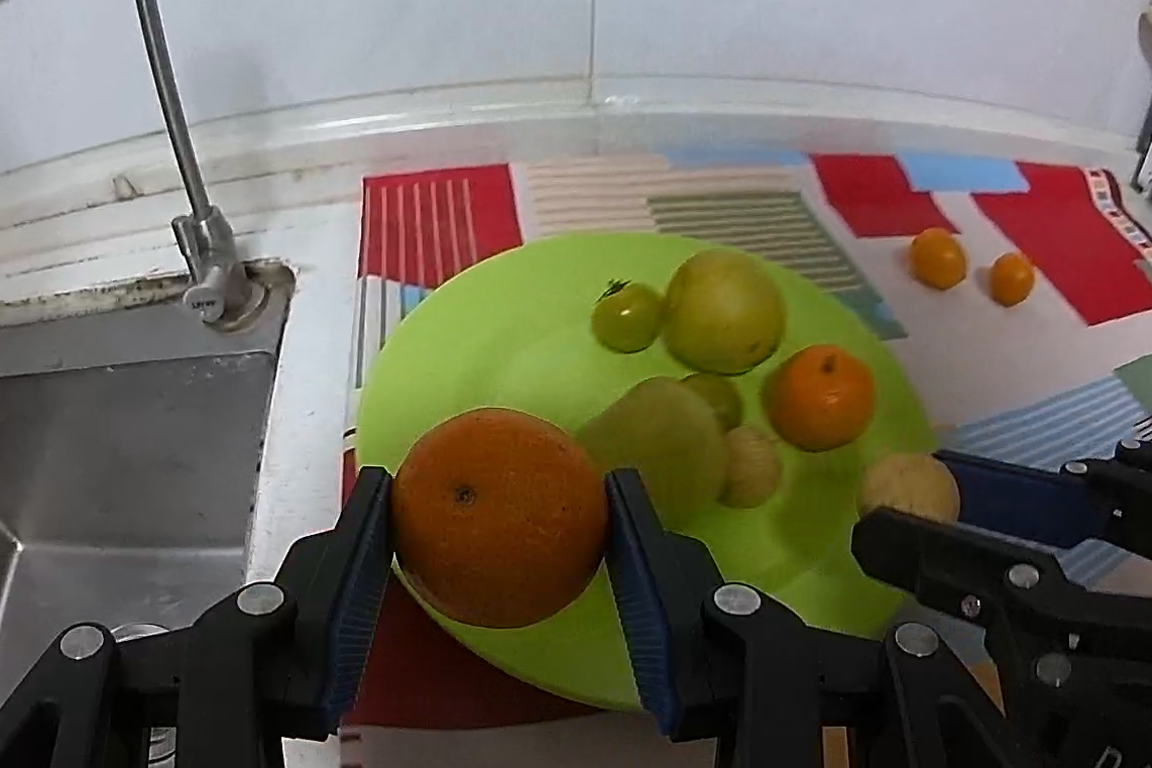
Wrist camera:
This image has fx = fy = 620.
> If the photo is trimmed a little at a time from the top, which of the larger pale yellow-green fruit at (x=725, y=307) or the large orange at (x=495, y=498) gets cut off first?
the larger pale yellow-green fruit
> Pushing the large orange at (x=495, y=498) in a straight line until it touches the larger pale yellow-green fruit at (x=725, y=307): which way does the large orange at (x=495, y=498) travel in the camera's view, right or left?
right
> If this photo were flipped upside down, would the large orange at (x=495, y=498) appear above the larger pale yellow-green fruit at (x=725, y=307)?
yes
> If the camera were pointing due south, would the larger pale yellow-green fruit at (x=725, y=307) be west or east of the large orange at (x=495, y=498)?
west
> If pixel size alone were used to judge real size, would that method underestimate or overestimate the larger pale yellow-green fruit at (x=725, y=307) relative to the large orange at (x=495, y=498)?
underestimate
